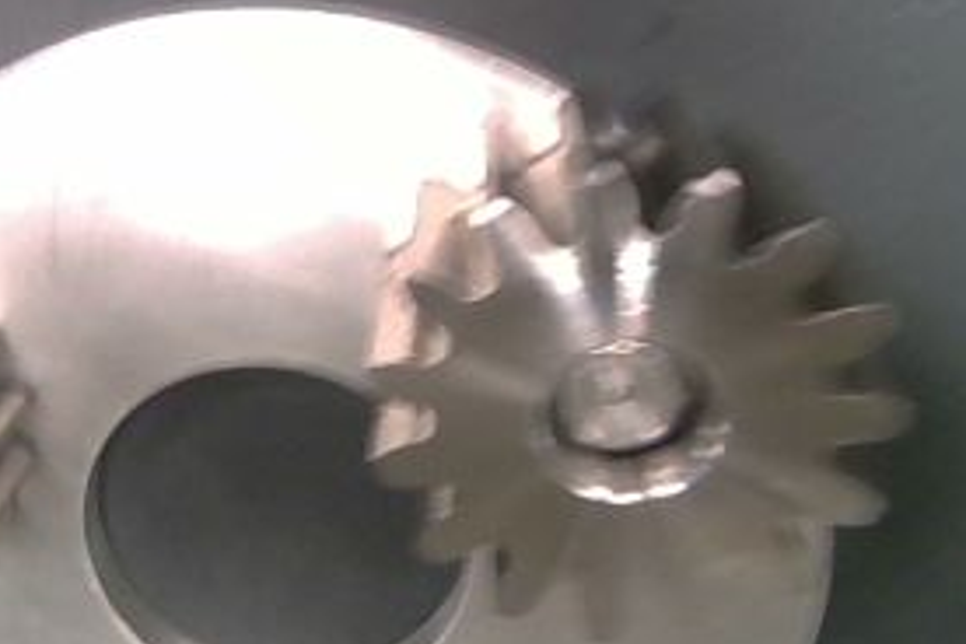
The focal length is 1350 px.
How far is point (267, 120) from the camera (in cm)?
15.6
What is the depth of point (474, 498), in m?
0.131
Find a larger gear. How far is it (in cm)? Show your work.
Location: (607, 386)
Opposite edges: (378, 472), (821, 281)
Apparent span = sqrt((821 - 378)**2 + (472 - 281)**2) = 482 px
Real span ~ 4.6 cm
Depth = focal length * real span / apparent span = 1350 * 4.6 / 482 = 12.9 cm
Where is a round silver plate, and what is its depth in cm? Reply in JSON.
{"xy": [173, 201], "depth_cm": 16.0}
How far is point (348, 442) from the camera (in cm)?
17.3
